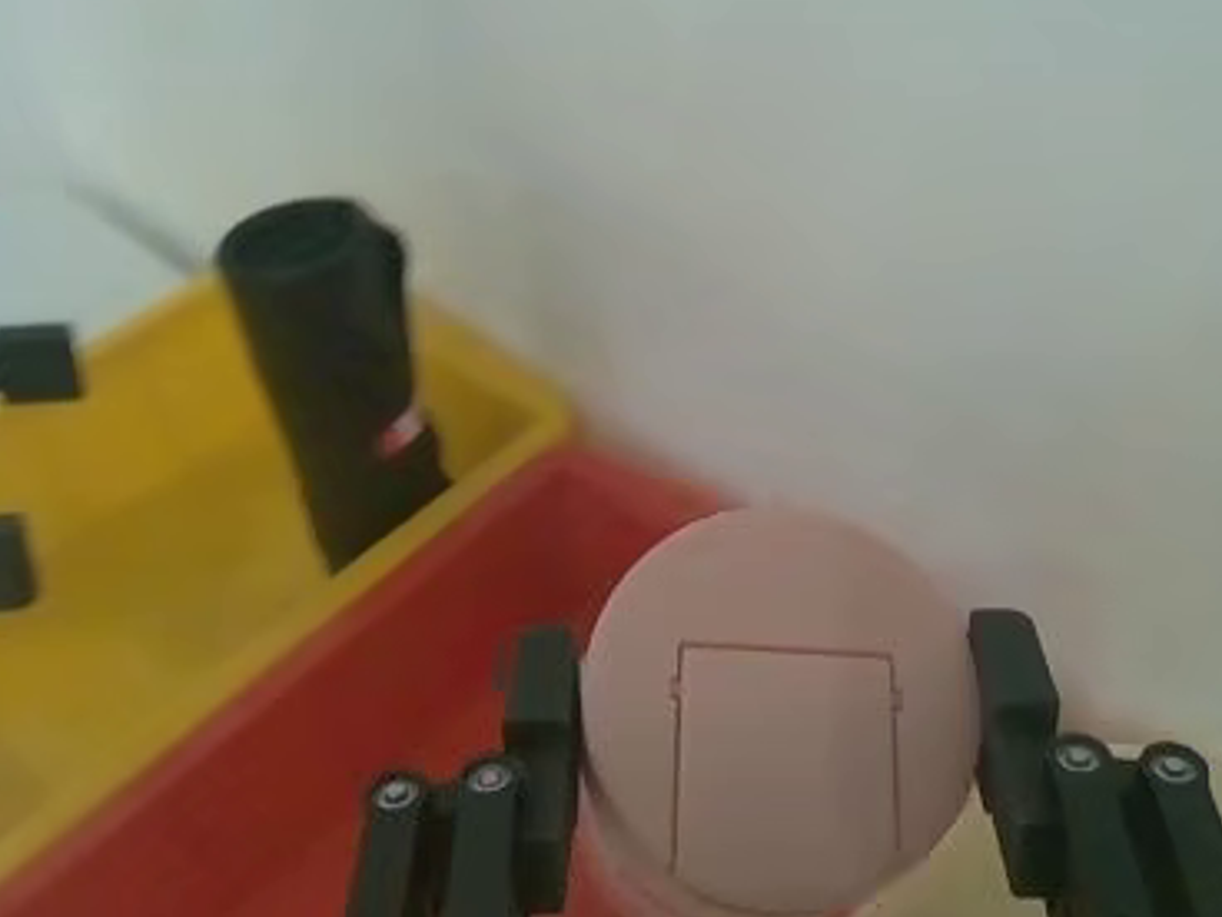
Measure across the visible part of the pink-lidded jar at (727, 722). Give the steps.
Physical span: about 4.9 cm
Opposite edges: (582, 722), (977, 722)
Span in the image = 977 - 582 = 395 px
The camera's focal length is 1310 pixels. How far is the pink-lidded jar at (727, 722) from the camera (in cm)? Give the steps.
Depth = focal length * physical span / span in the image = 1310 * 4.9 / 395 = 16.3 cm
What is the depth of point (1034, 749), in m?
0.158
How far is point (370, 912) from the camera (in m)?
0.135
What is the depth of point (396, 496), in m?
0.423
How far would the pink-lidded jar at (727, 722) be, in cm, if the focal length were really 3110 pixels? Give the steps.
Depth = focal length * physical span / span in the image = 3110 * 4.9 / 395 = 38.6 cm
